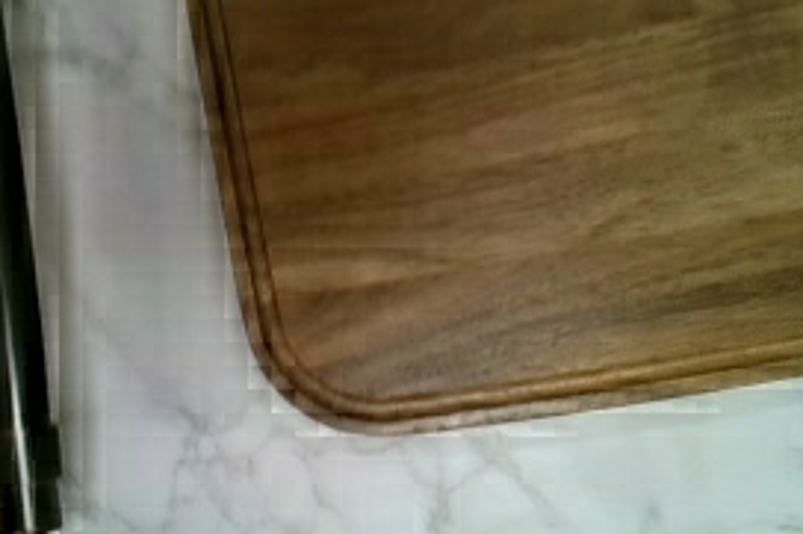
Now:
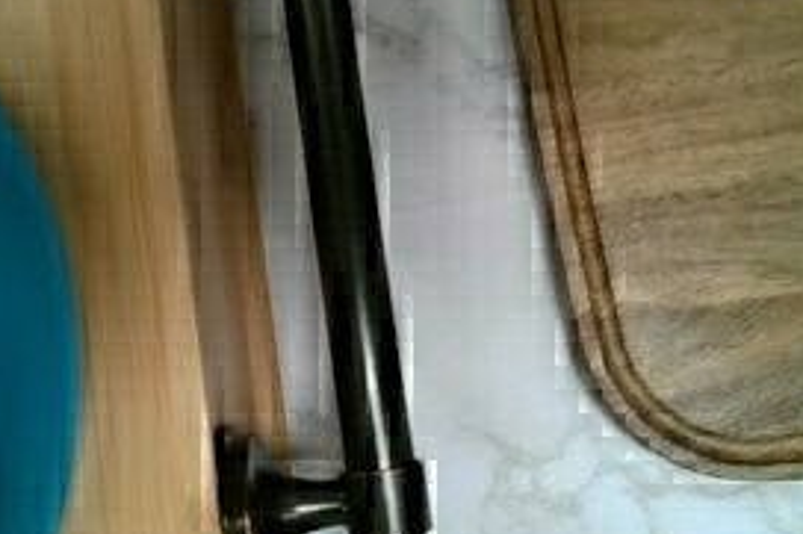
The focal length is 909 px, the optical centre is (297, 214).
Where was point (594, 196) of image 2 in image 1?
[259, 200]
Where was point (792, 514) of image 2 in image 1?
[430, 467]
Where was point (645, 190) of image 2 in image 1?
[299, 193]
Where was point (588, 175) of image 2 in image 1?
[255, 182]
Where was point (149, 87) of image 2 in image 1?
out of view
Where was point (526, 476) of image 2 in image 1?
[211, 443]
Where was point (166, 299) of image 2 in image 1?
out of view
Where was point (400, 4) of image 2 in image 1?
[108, 39]
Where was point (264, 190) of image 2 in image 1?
out of view
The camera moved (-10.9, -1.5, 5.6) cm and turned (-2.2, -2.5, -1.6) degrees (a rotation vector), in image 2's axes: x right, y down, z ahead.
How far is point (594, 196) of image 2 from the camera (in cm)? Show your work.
Match in image 1: (259, 200)
Lens distortion: small
Without the rotation = (259, 200) rotated by (2.2, 2.5, 1.6) degrees = (300, 165)
Parallax in x = 300 - 594 = -294 px
Pixels from centre = 300 - 297 = 3 px
Depth = (focal length * move right - pixels from centre * move ahead) / parallax = (909 * (-10.9) - 3 * 5.6) / (-294) = (-9908.1 - 16.8) / (-294) = -9924.9 / (-294) = 33.8 cm
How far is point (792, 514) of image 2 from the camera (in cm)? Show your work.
Match in image 1: (430, 467)
Lens distortion: small
Without the rotation = (430, 467) rotated by (2.2, 2.5, 1.6) degrees = (463, 436)
Parallax in x = 463 - 792 = -329 px
Pixels from centre = 463 - 297 = 166 px
Depth = (focal length * move right - pixels from centre * move ahead) / parallax = (909 * (-10.9) - 166 * 5.6) / (-329) = (-9908.1 - 929.6) / (-329) = -10837.7 / (-329) = 32.9 cm
